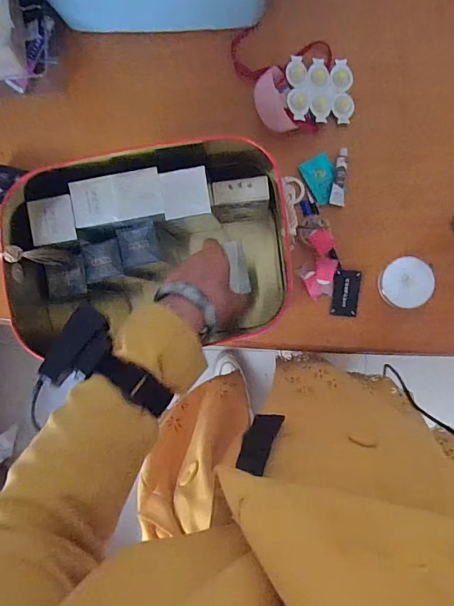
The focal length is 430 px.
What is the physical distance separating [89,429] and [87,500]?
4.8 centimetres

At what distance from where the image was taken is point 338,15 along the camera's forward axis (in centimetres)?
64.9

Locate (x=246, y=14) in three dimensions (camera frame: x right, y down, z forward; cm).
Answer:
(3.0, -43.1, 64.0)

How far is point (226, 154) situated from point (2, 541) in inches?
16.93

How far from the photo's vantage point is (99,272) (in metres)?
0.529

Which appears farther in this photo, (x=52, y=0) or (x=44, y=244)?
(x=52, y=0)

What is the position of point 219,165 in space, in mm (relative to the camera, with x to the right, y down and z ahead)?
(-9, -164, 513)

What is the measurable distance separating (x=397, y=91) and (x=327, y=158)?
0.490 feet

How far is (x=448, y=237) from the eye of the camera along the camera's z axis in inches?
24.60

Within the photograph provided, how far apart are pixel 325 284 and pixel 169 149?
0.299 m

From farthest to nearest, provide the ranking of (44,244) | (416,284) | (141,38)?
(141,38), (416,284), (44,244)

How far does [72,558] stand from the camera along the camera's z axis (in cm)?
27.1

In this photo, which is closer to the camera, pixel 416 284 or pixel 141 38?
pixel 416 284

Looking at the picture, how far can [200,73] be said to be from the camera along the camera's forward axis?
676 mm

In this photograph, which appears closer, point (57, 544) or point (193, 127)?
point (57, 544)

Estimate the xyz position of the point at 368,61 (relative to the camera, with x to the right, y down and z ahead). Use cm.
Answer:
(21.7, -37.0, 65.7)

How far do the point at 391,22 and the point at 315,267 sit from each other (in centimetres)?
38.3

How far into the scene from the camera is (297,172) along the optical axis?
649mm

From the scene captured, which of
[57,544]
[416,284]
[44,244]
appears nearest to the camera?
[57,544]

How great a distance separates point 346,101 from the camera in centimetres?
64.1

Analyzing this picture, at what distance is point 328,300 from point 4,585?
1.694 feet

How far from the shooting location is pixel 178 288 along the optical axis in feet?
1.270

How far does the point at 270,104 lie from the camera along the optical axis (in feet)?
1.924
